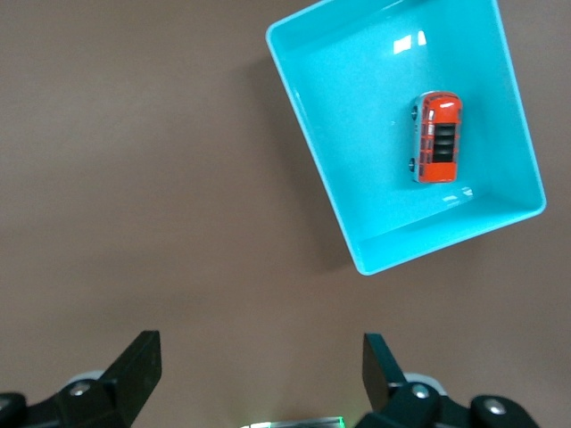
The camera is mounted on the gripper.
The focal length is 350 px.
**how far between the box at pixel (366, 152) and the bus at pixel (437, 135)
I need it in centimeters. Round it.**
10 cm

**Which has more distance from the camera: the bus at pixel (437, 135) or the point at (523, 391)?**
the point at (523, 391)

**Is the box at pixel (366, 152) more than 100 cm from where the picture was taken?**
no

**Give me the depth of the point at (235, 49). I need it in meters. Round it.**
0.48 m

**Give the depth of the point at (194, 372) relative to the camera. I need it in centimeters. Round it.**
61 cm

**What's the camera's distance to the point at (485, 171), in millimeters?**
505 mm

